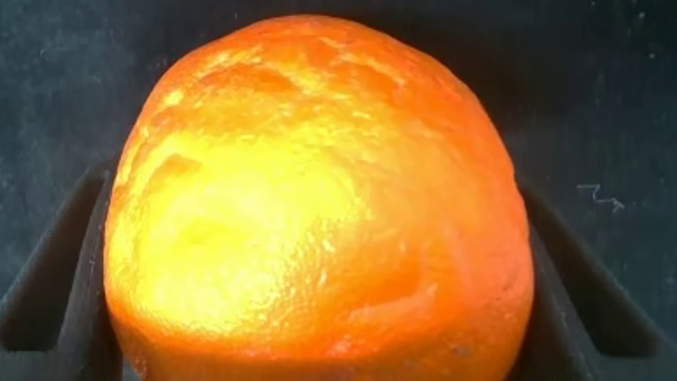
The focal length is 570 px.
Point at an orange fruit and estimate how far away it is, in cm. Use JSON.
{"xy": [320, 257], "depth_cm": 7.4}
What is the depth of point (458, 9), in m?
0.114
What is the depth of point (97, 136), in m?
0.131
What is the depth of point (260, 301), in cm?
7.5
